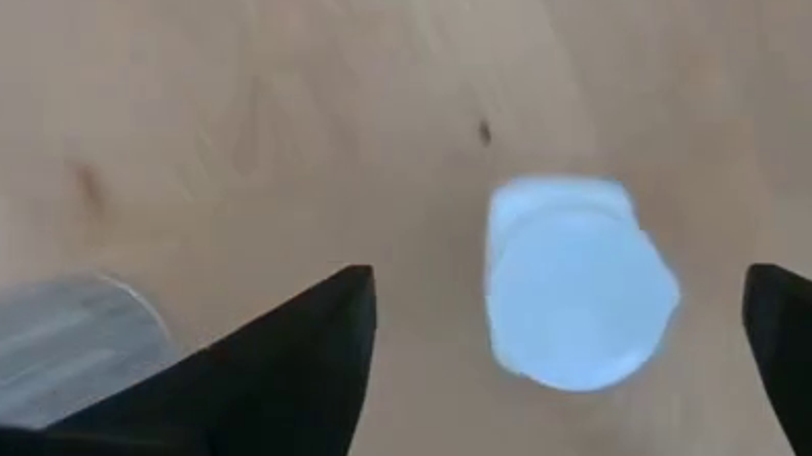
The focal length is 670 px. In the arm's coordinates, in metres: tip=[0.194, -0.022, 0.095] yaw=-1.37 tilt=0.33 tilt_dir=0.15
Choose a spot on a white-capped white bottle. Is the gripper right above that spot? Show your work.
White-capped white bottle: at (578, 290)
Going straight down, the gripper lands at: (547, 266)
Offset right in the image ≈ 0.006 m
Offset up in the image ≈ -0.005 m
Image right, in the arm's axes = (cos(yaw), sin(yaw)) = (cos(-1.37), sin(-1.37)) = (0.199, -0.980)
Image up, in the arm's axes = (-sin(yaw), cos(yaw)) = (0.980, 0.199)
Move = offset right · image right + offset up · image up = 0.006 · (0.199, -0.980) + (-0.005) · (0.980, 0.199) = (-0.004, -0.007) m
Goal = tip + move = (0.194, -0.022) + (-0.004, -0.007) = (0.190, -0.029) m
Distance to move = √((-0.004)² + (-0.007)²) = 0.008 m
Lined up (within 0.02 m)? 0.008 < 0.02, so yes
